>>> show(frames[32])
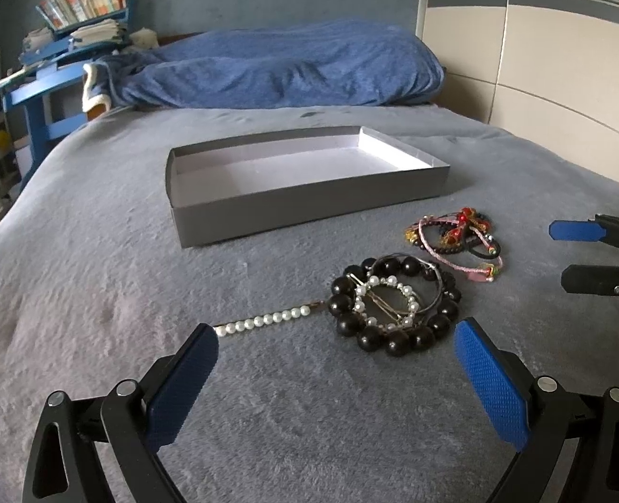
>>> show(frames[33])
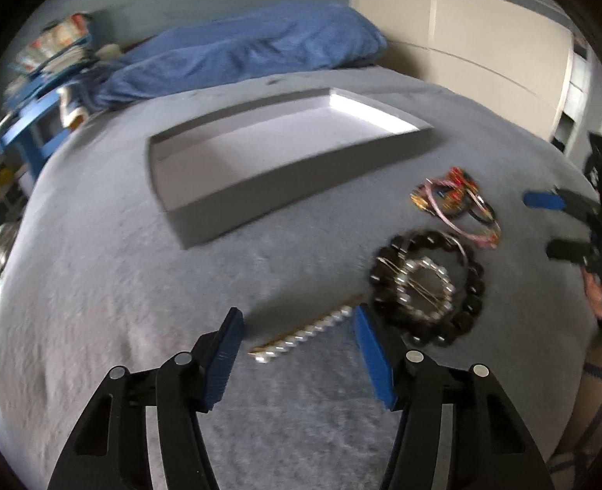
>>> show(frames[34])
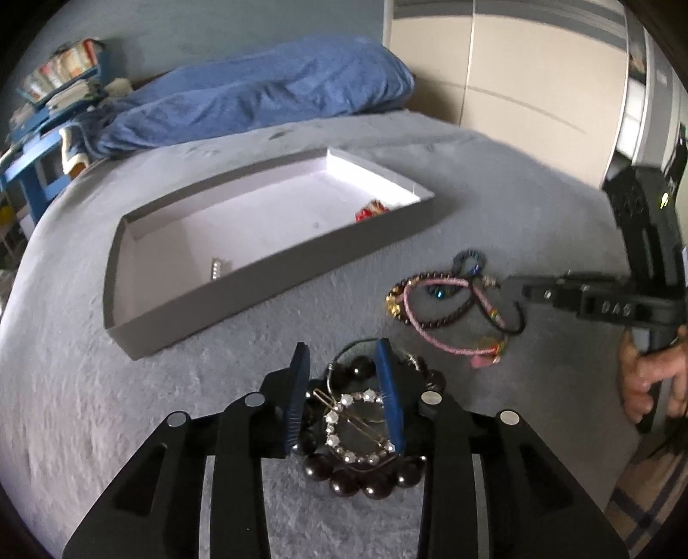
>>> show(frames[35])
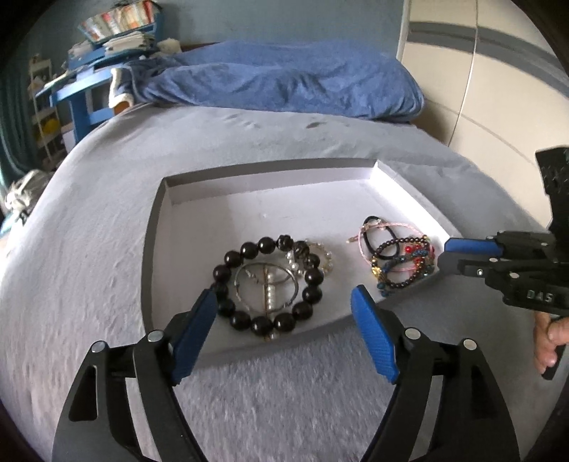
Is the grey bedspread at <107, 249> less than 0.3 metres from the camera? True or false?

True.

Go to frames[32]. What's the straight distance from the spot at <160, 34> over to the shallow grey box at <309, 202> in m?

About 1.793 metres.

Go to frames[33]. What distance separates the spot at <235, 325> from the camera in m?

About 0.105 metres.

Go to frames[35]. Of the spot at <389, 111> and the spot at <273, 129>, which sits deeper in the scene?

The spot at <389, 111>.

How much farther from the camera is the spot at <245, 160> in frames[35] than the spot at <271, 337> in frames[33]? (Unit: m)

0.215 metres.

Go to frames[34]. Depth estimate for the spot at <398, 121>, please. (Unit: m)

About 0.755 metres.

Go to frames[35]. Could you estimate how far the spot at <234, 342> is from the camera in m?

About 0.129 metres.

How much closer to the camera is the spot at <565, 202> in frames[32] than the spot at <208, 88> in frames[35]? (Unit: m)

0.335 metres.

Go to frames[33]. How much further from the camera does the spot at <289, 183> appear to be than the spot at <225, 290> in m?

About 0.031 metres.

